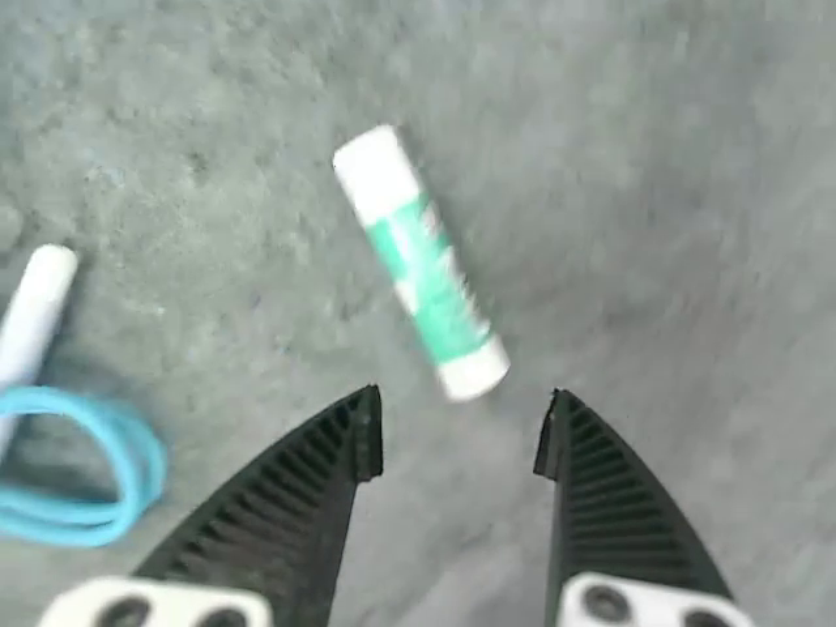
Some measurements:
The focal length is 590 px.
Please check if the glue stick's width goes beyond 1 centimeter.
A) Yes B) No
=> A)
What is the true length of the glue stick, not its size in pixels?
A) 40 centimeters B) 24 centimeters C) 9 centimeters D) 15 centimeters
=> C)
